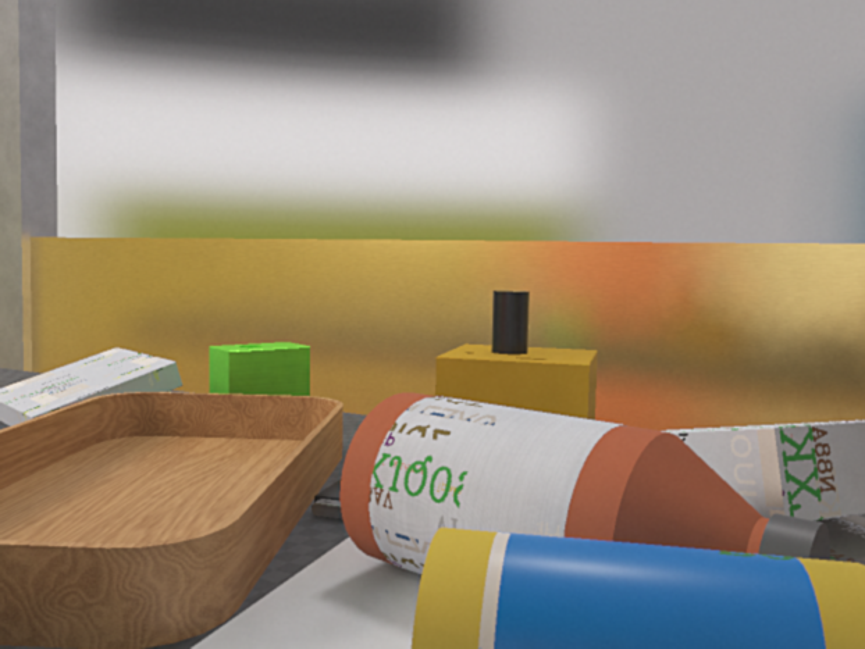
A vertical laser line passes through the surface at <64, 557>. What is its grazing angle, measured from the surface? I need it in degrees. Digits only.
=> 0
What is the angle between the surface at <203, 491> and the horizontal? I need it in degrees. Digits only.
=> 0
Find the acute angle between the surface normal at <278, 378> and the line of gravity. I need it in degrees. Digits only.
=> 90
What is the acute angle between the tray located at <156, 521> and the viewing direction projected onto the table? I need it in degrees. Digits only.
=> 3
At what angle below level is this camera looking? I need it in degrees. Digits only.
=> 5
